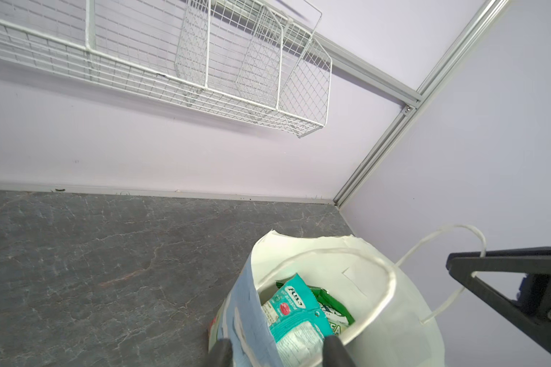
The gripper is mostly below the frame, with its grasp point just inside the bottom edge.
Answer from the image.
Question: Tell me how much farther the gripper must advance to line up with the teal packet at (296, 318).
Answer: 5.9 inches

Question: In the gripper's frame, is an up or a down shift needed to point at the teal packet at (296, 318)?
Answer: down

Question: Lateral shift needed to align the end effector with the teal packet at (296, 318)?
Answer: right by 1.2 inches

